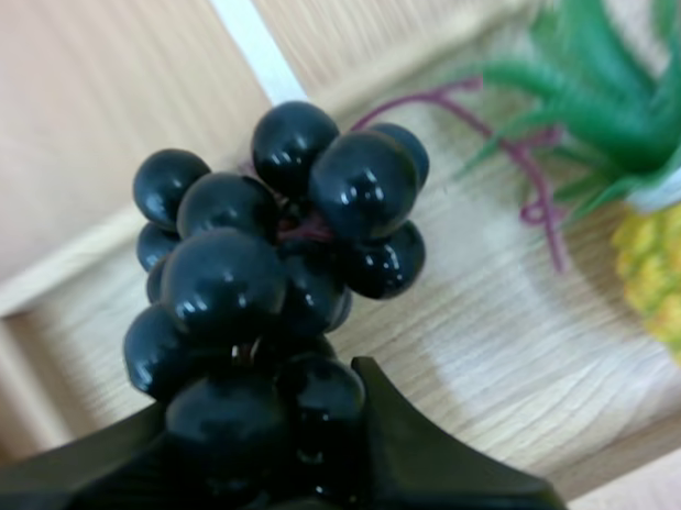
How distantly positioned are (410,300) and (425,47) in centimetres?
8.1

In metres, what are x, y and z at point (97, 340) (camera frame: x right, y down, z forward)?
(-0.090, 0.032, 0.157)

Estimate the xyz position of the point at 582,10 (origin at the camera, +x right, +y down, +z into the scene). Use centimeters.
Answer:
(5.0, -5.0, 8.7)

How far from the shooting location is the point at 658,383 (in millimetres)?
144

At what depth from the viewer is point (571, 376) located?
0.146 meters

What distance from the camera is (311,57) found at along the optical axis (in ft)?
0.500

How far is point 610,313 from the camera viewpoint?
5.65 inches

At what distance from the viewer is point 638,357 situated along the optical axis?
144 millimetres

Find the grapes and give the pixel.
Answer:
(278,270)

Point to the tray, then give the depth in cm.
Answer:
(507, 321), 14.6 cm

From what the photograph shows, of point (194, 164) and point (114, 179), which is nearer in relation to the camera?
point (194, 164)

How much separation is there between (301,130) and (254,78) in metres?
0.076

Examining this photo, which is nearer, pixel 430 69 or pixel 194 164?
pixel 194 164

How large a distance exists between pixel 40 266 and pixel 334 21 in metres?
0.131

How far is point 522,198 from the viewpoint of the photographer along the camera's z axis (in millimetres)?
143

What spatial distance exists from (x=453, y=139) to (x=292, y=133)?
0.235 feet

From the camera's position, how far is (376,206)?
8.0 cm

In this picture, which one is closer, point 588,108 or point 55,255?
point 588,108

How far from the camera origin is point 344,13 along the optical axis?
15.1 cm
